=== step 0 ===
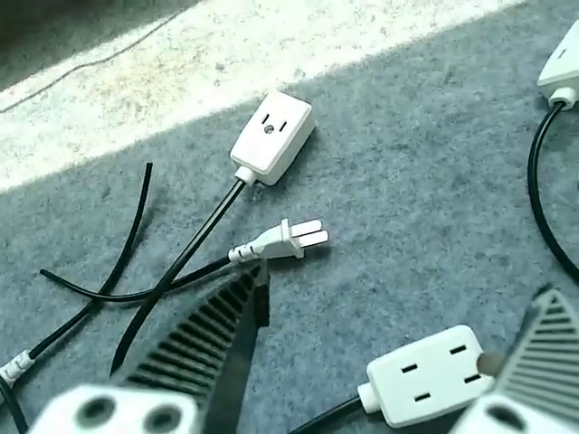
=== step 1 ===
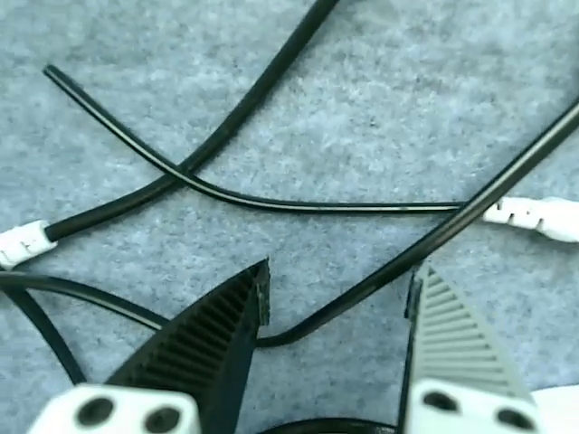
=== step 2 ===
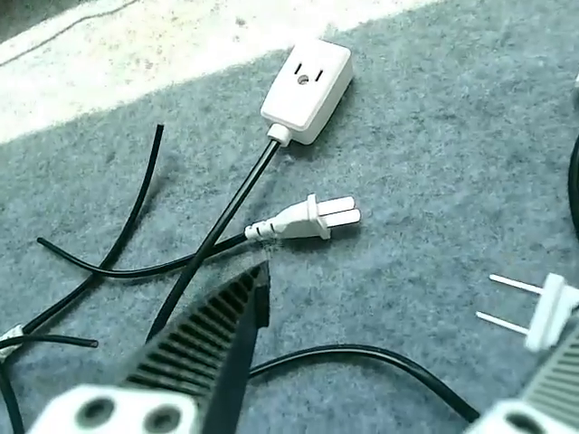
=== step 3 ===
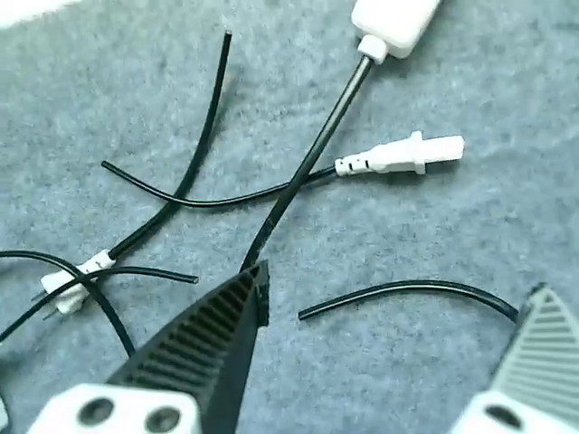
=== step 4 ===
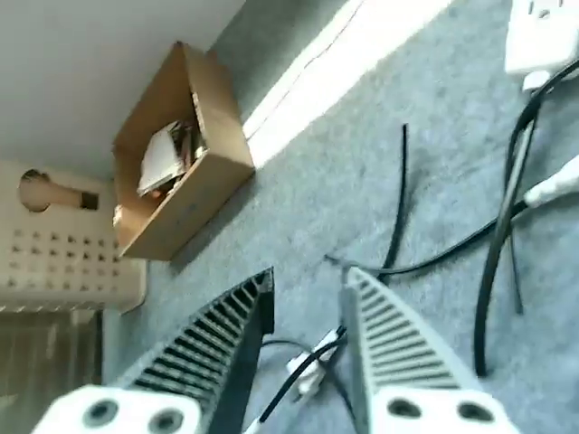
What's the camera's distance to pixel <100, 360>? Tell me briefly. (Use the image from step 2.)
Measured from the camera, pixel <100, 360> is 0.203 metres away.
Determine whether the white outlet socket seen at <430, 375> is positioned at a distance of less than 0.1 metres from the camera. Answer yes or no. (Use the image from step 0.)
no
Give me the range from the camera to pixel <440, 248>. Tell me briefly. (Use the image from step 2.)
The depth at pixel <440, 248> is 0.183 metres.
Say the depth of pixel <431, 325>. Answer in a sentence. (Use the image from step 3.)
By my estimate, pixel <431, 325> is 0.190 metres from the camera.
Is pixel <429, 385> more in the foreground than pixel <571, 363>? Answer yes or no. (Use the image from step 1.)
yes
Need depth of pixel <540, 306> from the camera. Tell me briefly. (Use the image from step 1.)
The range from the camera to pixel <540, 306> is 0.133 metres.
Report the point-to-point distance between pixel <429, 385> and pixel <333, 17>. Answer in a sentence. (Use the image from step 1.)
Measured point to point, pixel <429, 385> and pixel <333, 17> are 0.088 metres apart.
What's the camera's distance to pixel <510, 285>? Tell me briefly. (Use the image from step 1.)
Pixel <510, 285> sits 0.131 metres from the camera.
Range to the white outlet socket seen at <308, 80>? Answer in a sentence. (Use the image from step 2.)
Relative to the camera, the white outlet socket seen at <308, 80> sits at a depth of 0.202 metres.
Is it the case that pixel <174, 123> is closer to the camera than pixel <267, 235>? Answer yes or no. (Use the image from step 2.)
no
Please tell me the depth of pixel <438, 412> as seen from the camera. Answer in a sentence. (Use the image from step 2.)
Seen from the camera, pixel <438, 412> lies at a depth of 0.164 metres.
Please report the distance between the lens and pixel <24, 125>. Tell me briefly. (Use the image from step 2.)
Pixel <24, 125> is at a depth of 0.263 metres.
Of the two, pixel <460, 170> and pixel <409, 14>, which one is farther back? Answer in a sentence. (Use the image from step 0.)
In terms of distance to the camera, between pixel <460, 170> and pixel <409, 14> the larger belongs to pixel <409, 14>.
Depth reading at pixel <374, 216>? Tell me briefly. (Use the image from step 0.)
The camera sees pixel <374, 216> at a depth of 0.222 metres.
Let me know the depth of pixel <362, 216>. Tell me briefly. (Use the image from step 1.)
The camera is separated from pixel <362, 216> by 0.124 metres.
